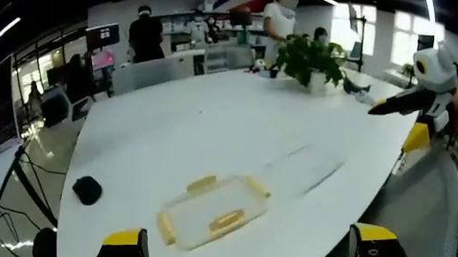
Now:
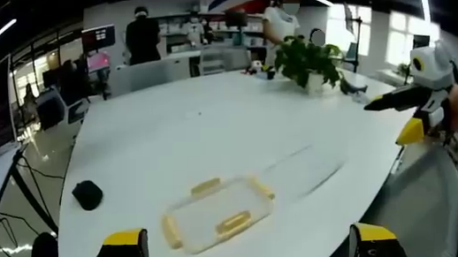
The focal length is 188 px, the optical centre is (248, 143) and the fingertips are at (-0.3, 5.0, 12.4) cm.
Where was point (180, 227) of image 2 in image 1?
[174, 224]
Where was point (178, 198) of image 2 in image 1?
[174, 194]
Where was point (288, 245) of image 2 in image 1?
[282, 243]
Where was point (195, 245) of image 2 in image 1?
[189, 242]
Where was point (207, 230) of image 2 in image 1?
[200, 228]
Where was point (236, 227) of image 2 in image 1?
[230, 225]
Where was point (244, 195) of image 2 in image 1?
[239, 194]
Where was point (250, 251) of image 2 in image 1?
[243, 249]
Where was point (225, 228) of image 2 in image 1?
[218, 225]
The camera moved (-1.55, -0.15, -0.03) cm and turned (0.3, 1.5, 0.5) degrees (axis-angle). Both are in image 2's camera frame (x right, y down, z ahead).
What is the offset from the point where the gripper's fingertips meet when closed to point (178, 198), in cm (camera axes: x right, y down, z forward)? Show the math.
In image 1: (174, 194)
Lens distortion: small
With the camera's turn undone = (174, 194) rotated by (-0.3, -1.5, -0.5) degrees = (169, 196)
Disparity in x = 169 - 178 = -9 px, too small to triangulate
Depth ≈ 33.4 cm
Right of the camera ≈ -13.6 cm
Down from the camera ≈ 10.6 cm
Offset = (right, down, depth) - fingertips = (-13.6, 10.6, 33.4) - (-0.3, 5.0, 12.4) = (-13.3, 5.6, 21.0) cm
Between the fingers? no
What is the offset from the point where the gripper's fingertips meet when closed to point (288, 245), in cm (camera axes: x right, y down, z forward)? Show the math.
In image 1: (282, 243)
Lens distortion: too large to triangulate
Depth ≈ 25.9 cm
Right of the camera ≈ 6.3 cm
Down from the camera ≈ 15.9 cm
Offset = (right, down, depth) - fingertips = (6.3, 15.9, 25.9) - (-0.3, 5.0, 12.4) = (6.6, 10.9, 13.5) cm
Between the fingers? no
